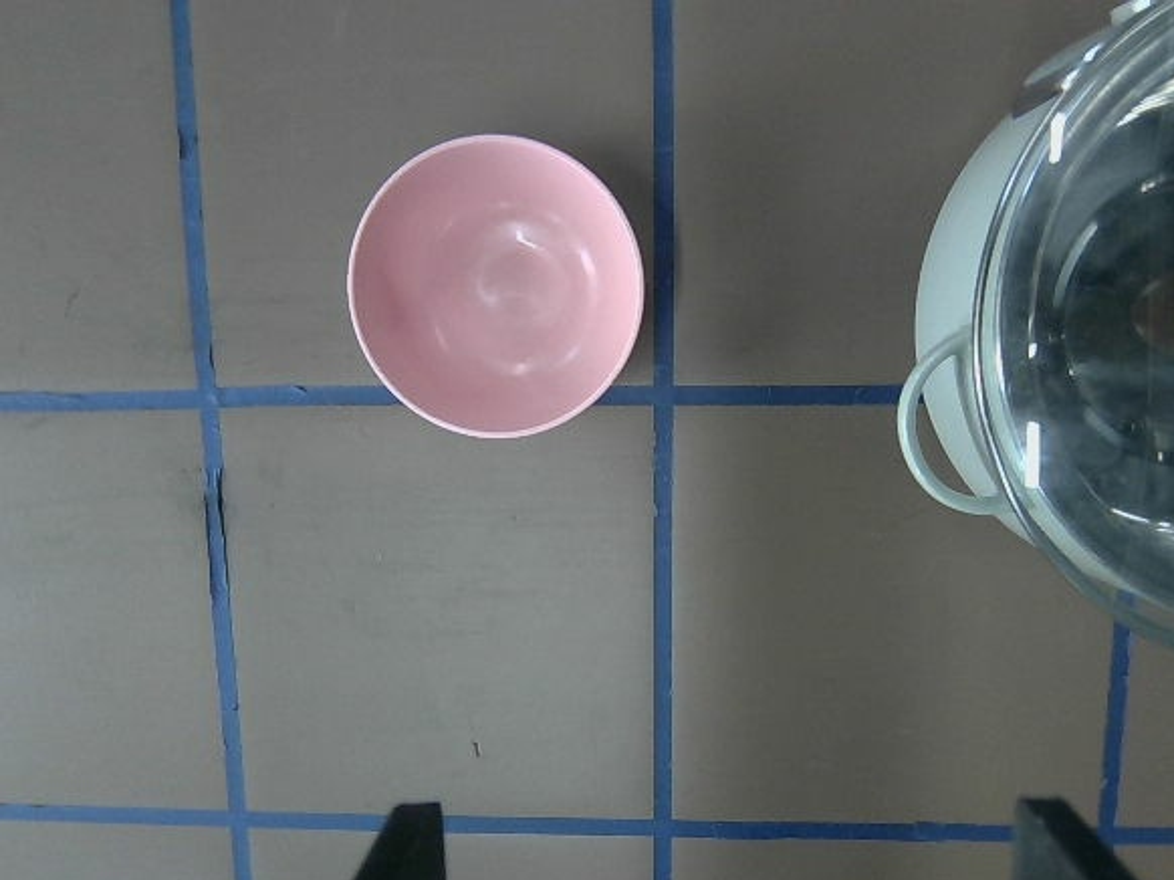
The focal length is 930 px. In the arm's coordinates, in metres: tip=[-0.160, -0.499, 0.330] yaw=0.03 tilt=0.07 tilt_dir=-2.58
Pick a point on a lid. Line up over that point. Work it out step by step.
Lid: at (1140, 443)
Going straight down, the gripper lands at: (710, 509)
Gap right in the image ≈ 0.192 m
Gap up in the image ≈ 0.038 m
Image right, in the arm's axes = (cos(yaw), sin(yaw)) = (cos(0.03), sin(0.03)) = (1.000, 0.030)
Image up, in the arm's axes = (-sin(yaw), cos(yaw)) = (-0.030, 1.000)
Move = gap right * image right + gap up * image up = 0.192 * (1.000, 0.030) + 0.038 * (-0.030, 1.000) = (0.191, 0.044) m
Goal = tip + move = (-0.160, -0.499) + (0.191, 0.044) = (0.031, -0.455) m
Length of the move = sqrt(0.191^2 + 0.044^2) = 0.196 m
Lined up before moving (within 0.02 m)? 0.196 >= 0.02, so no
